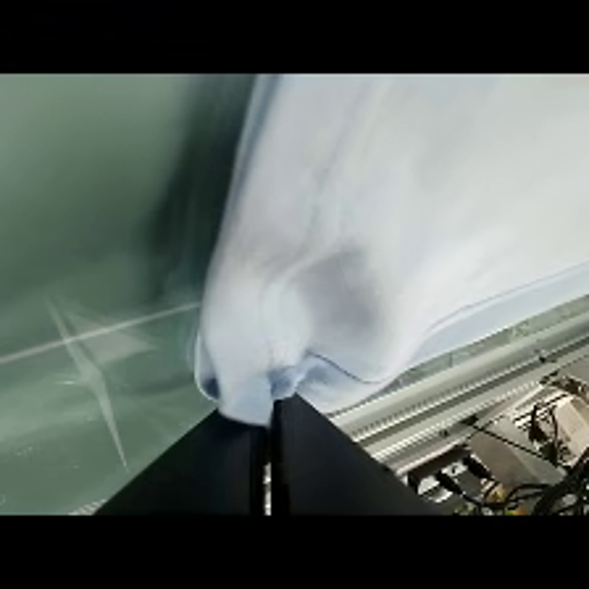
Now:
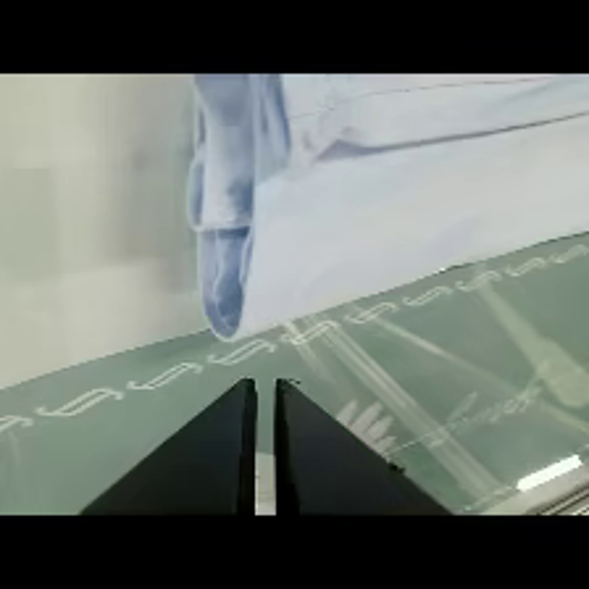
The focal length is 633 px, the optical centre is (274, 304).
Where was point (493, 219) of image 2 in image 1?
out of view
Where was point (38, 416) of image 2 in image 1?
out of view
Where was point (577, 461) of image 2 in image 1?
out of view
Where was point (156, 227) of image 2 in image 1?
out of view
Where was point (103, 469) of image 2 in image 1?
out of view
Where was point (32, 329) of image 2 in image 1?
out of view
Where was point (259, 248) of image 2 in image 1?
out of view
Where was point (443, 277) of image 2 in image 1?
out of view
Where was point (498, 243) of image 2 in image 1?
out of view
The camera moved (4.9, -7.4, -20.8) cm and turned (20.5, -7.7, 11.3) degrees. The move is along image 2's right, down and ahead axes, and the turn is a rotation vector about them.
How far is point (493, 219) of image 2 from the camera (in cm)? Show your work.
Same point in image 1: out of view, so can't triangulate
Depth ≈ 31.0 cm
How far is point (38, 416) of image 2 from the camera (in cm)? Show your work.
Same point in image 1: out of view, so can't triangulate
Depth ≈ 23.9 cm
